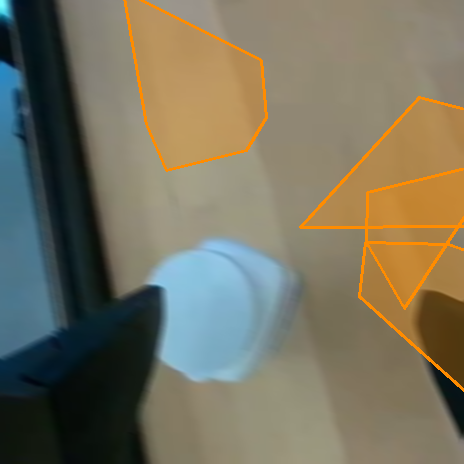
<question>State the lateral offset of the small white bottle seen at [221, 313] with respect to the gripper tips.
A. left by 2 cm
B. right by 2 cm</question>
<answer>A. left by 2 cm</answer>
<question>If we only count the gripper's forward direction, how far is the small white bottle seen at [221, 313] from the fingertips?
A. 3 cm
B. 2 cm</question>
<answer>B. 2 cm</answer>
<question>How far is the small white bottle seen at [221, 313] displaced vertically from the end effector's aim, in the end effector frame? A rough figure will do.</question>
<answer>Down by 1 cm</answer>
